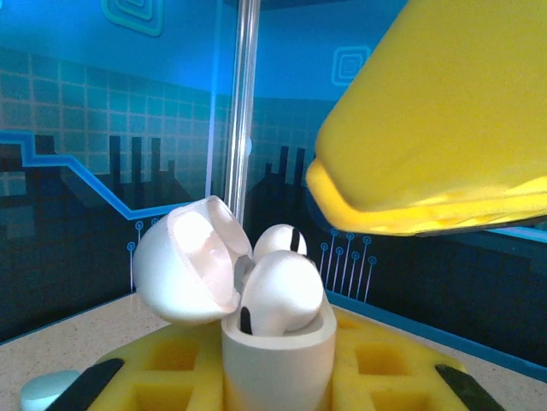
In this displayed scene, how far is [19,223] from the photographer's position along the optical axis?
479mm

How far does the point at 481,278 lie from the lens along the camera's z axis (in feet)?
1.901

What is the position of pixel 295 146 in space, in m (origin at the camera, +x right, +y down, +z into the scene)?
(0.049, -0.130, 0.749)

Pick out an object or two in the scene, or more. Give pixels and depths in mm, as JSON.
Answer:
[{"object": "case", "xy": [278, 342], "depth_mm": 54}]

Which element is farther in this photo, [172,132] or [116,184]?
[172,132]

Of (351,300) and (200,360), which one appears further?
(351,300)

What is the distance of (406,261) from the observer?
64.7cm

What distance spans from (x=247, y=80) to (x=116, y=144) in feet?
1.123

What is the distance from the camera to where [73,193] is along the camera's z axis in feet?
1.758

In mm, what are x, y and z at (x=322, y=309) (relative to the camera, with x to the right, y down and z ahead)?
(10, 20, 65)

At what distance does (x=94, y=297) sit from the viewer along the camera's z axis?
0.601 metres

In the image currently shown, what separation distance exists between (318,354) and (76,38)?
0.602 metres

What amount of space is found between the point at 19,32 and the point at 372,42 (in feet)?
1.859

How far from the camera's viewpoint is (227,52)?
0.750 meters

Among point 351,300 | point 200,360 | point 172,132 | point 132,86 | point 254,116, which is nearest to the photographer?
point 200,360

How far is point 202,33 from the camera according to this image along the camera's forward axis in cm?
68.3

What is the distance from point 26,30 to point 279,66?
0.464 metres

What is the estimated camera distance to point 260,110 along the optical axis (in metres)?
0.786
